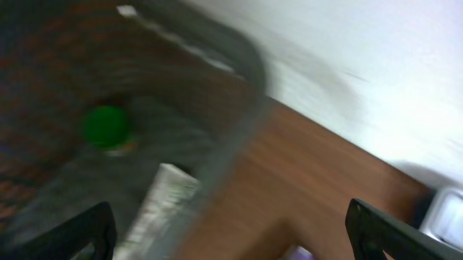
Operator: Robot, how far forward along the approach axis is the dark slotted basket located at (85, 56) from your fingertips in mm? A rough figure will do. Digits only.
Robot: 310
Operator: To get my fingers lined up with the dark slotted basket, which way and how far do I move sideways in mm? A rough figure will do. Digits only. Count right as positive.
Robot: -232
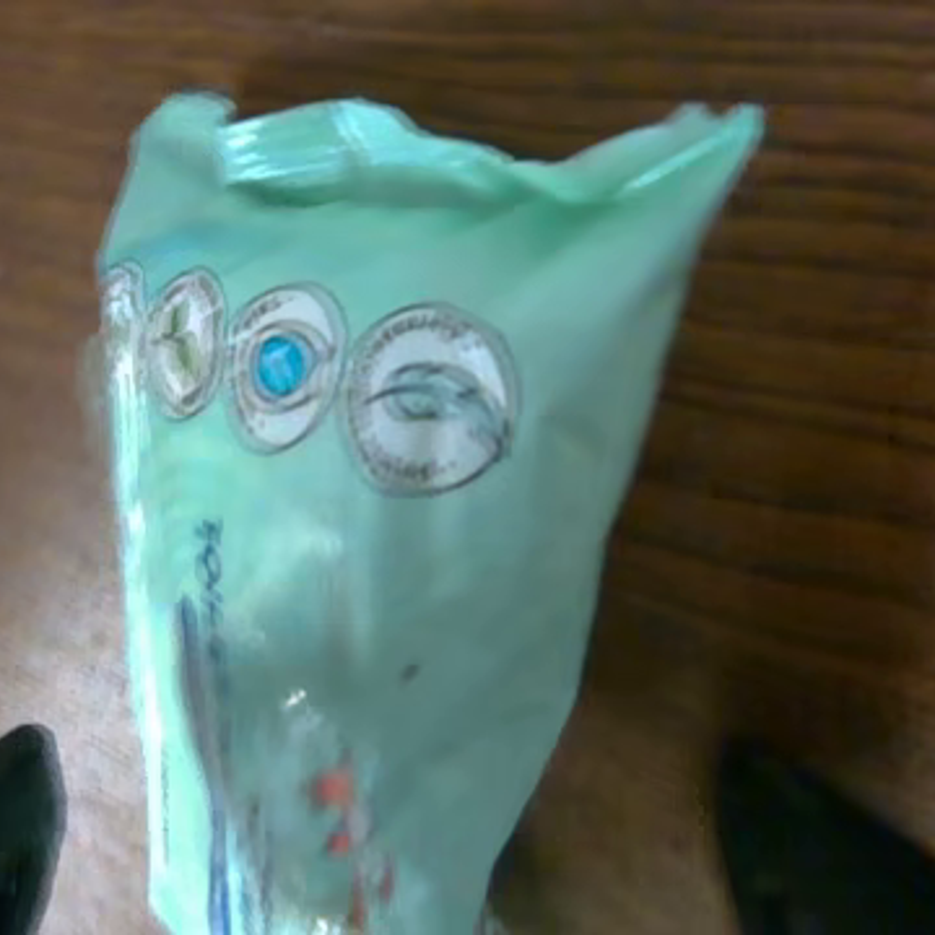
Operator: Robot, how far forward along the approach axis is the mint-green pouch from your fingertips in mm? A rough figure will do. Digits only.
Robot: 10
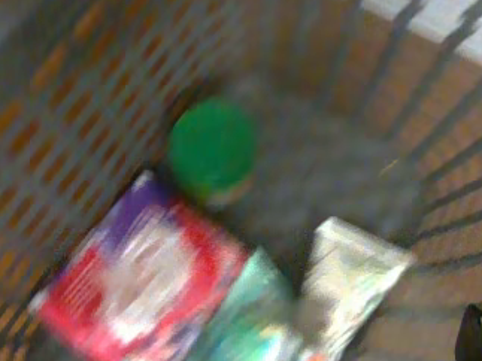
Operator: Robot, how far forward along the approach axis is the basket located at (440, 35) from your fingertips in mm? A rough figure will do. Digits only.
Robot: 257
